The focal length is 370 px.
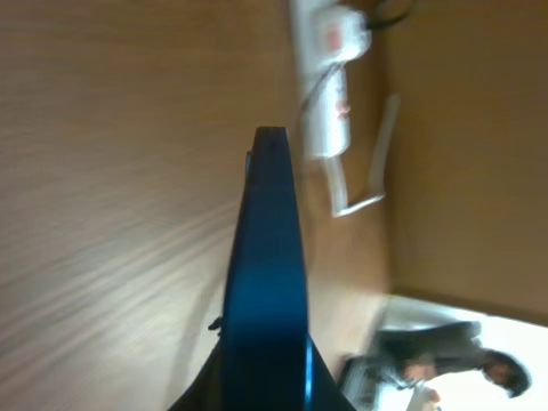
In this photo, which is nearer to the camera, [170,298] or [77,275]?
[77,275]

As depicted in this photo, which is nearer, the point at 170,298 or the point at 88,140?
the point at 88,140

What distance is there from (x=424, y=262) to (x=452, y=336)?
4.911 ft

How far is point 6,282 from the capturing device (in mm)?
159

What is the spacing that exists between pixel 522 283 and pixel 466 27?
50.0 centimetres

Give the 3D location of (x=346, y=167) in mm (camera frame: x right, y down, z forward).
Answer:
(105, -55, 537)

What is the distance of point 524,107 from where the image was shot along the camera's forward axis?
63.4cm

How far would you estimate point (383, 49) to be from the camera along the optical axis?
692 millimetres

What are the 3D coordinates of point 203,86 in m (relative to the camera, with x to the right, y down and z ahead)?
(-0.050, -0.085, 0.265)

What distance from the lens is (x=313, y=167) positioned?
43.5cm

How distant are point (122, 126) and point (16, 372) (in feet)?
0.43

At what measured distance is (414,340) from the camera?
2.05m

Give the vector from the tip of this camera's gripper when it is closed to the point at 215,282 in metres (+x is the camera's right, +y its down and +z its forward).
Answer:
(-0.044, 0.025, 0.190)

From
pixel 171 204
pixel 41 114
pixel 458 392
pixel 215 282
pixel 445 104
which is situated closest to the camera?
pixel 41 114

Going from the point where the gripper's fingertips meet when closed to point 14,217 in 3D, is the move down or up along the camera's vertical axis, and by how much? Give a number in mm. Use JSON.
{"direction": "up", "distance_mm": 29}

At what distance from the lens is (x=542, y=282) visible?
71.2 cm

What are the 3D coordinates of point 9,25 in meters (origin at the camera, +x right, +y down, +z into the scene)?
(-0.113, -0.077, 0.157)

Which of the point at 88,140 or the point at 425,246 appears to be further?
the point at 425,246

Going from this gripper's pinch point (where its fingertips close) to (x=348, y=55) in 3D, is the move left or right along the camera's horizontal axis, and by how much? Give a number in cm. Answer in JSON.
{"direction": "right", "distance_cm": 7.7}

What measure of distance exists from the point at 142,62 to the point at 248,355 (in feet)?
0.68

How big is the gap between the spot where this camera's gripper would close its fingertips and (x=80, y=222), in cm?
13.7

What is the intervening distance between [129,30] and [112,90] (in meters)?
0.04

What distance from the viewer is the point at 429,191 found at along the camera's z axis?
30.29 inches

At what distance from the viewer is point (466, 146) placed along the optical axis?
27.70 inches

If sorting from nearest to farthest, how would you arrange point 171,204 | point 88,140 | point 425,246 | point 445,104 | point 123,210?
point 88,140 < point 123,210 < point 171,204 < point 445,104 < point 425,246

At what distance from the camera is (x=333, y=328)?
52.0 centimetres

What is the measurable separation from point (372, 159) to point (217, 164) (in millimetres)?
439
